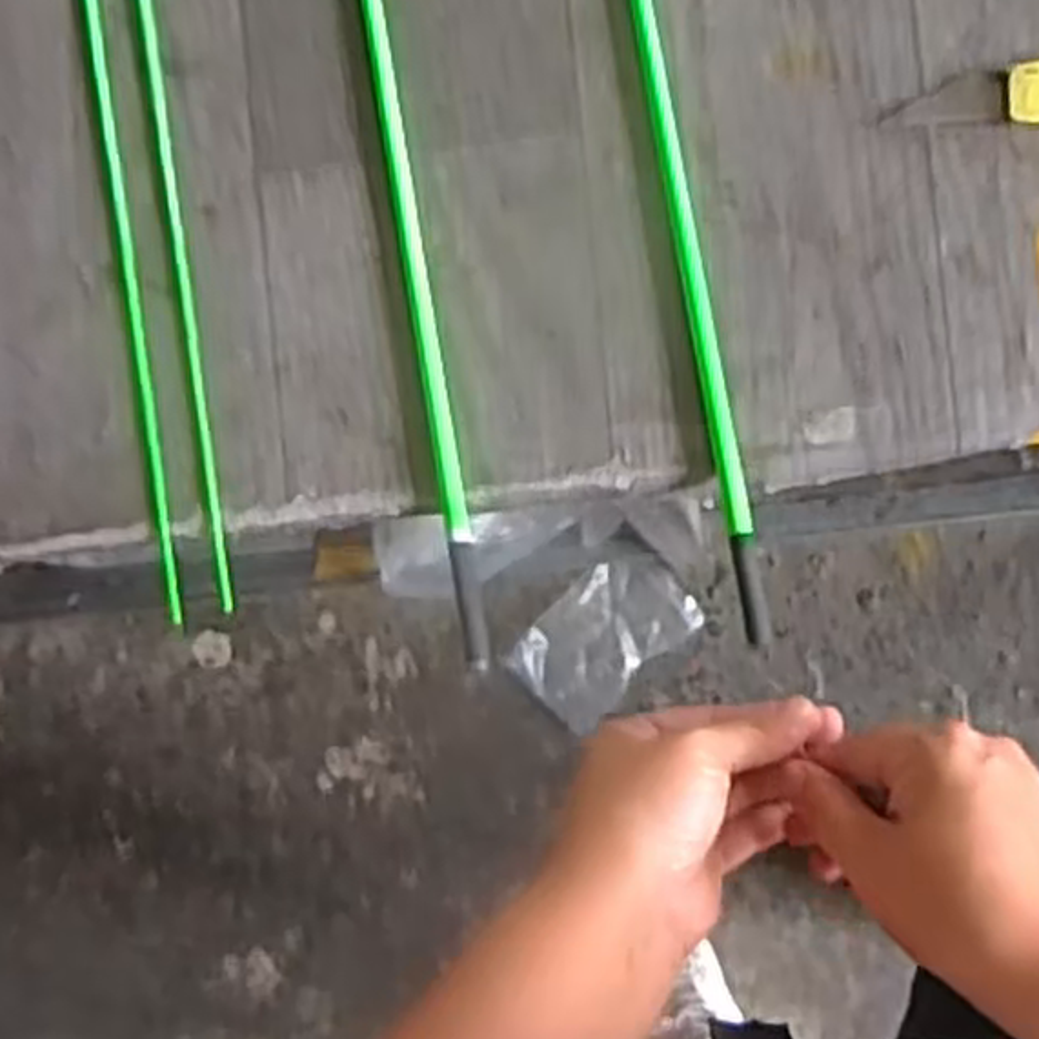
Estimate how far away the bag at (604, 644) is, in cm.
126.5
